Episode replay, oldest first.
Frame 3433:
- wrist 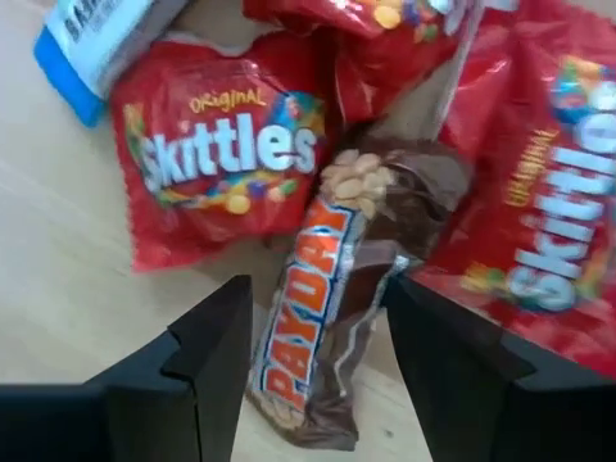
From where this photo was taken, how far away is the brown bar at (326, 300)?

Roughly 10.5 centimetres.

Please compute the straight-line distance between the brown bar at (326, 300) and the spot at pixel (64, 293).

Roughly 9.9 centimetres.

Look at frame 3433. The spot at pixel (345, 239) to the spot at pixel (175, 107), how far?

Roughly 5.4 centimetres.

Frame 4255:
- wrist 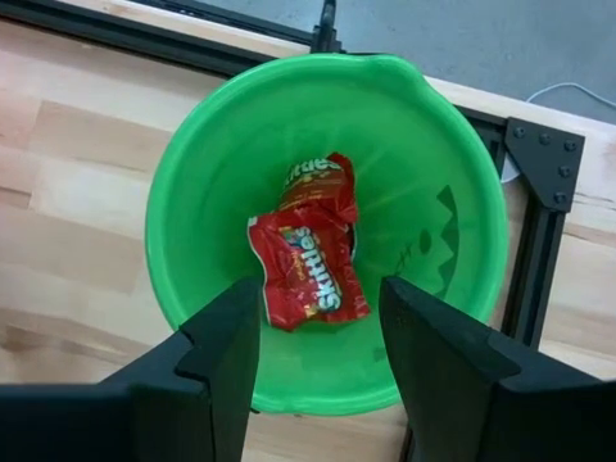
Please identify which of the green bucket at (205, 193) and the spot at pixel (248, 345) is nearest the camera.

The spot at pixel (248, 345).

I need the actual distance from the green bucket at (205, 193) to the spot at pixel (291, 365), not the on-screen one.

Roughly 10.3 centimetres.

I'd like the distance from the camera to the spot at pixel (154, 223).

Roughly 18.7 centimetres.

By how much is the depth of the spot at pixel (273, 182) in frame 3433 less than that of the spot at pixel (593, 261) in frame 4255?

23.6 centimetres.

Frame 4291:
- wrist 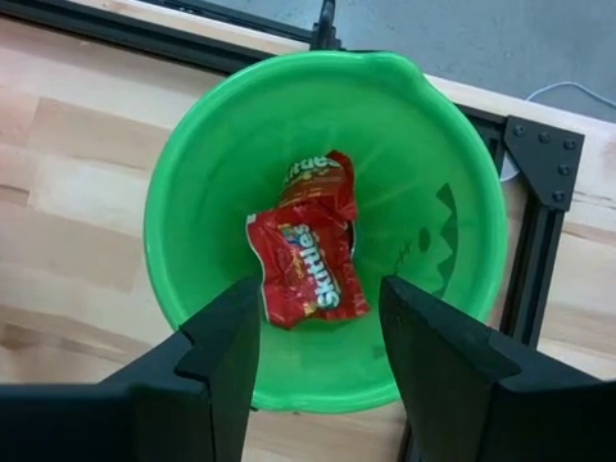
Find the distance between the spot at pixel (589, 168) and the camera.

Roughly 34.3 centimetres.

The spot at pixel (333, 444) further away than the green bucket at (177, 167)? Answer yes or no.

Yes.

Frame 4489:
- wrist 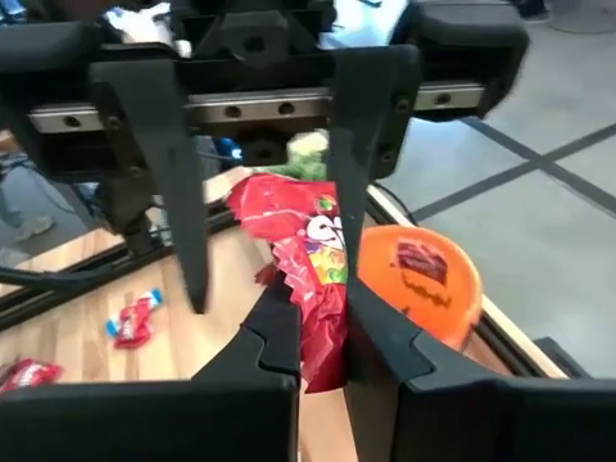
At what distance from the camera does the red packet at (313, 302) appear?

Roughly 9.0 centimetres.

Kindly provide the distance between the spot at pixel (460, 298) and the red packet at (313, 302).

Roughly 36.7 centimetres.

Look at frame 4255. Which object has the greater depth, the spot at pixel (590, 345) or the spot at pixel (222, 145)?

The spot at pixel (590, 345).

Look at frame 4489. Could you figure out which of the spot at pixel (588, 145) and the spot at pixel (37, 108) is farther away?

The spot at pixel (588, 145).

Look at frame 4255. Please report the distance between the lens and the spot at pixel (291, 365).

Roughly 21.6 centimetres.

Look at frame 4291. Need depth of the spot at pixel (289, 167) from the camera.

Roughly 29.3 centimetres.

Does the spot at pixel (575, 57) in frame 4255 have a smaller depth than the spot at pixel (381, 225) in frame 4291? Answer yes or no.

No.

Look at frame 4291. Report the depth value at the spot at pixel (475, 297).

Roughly 19.9 centimetres.

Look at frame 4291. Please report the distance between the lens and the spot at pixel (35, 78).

Roughly 31.8 centimetres.

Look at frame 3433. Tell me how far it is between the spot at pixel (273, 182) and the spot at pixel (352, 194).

Roughly 1.9 centimetres.

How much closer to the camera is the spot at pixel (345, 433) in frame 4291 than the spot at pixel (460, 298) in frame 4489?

10.3 centimetres.

